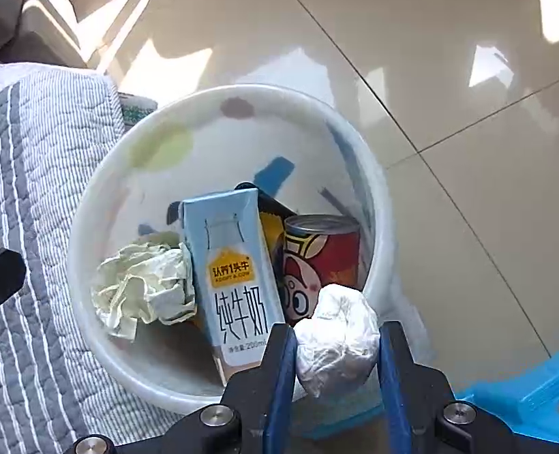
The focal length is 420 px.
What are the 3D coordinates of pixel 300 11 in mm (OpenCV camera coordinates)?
(28, -390, 690)

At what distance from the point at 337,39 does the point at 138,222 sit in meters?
0.512

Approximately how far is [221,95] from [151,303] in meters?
0.131

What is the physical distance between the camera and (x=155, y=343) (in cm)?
24.0

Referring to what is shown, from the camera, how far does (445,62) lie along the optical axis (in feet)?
1.888

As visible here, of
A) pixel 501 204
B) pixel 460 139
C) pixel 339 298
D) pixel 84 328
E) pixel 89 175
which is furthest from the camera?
pixel 460 139

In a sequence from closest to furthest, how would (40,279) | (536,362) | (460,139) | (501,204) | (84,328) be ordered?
(84,328) → (40,279) → (536,362) → (501,204) → (460,139)

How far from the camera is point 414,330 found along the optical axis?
0.345 metres

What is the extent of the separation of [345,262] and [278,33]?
552 mm

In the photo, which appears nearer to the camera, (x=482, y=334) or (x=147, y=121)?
(x=147, y=121)

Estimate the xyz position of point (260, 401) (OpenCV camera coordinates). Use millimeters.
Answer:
(-5, 37, 85)

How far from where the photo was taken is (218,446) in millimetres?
73

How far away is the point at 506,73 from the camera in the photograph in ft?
1.782

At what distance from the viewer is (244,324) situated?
255 mm

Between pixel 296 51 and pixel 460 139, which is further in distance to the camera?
pixel 296 51

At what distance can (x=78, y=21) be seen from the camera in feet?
2.950

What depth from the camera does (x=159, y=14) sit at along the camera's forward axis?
0.799 m

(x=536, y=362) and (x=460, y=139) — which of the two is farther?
(x=460, y=139)

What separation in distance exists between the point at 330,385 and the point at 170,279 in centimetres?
14.5

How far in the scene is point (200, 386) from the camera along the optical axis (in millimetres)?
220

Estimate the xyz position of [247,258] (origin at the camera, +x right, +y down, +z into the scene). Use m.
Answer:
(-0.020, 0.019, 0.256)

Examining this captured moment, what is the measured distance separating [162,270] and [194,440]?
0.174m

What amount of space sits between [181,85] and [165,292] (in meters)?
0.555
